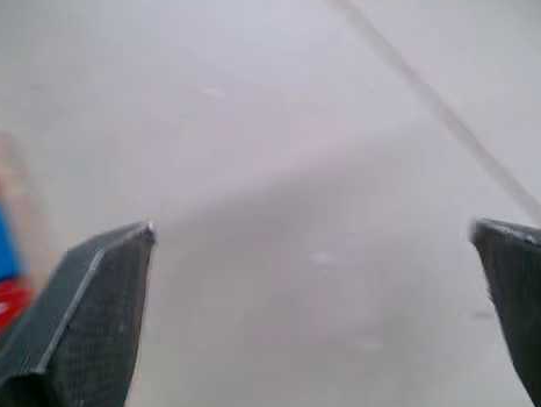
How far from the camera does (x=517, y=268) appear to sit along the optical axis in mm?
86

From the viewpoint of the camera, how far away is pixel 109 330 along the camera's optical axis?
0.072m

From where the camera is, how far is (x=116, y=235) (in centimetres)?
8.7

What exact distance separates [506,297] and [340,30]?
223 millimetres

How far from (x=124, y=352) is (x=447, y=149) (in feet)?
0.654

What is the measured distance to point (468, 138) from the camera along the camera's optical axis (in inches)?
9.48

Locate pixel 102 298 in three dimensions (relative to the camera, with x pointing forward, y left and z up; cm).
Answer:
(7.1, 2.6, -1.5)

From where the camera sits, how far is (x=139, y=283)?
90 millimetres

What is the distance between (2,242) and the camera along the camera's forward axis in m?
0.153

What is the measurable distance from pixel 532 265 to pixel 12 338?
0.083 meters

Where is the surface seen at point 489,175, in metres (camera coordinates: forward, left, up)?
(0.228, -0.106, 0.014)

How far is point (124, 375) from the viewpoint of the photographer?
7.8 cm

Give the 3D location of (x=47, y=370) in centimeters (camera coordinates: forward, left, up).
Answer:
(5.5, 2.8, -2.1)

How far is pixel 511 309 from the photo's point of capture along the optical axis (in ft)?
0.291

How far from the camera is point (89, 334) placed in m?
0.065
